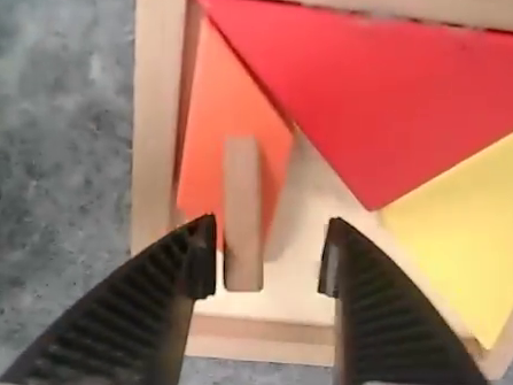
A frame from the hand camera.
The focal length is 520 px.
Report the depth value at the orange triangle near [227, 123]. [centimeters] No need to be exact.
12 centimeters

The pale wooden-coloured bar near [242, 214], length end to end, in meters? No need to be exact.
0.04 meters

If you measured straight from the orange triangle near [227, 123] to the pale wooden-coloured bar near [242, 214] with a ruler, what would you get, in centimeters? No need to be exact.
2 centimeters

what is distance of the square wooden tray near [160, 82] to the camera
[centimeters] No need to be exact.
12 centimeters

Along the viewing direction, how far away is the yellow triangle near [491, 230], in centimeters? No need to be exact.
14 centimeters

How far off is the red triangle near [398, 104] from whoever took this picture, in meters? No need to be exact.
0.12 meters

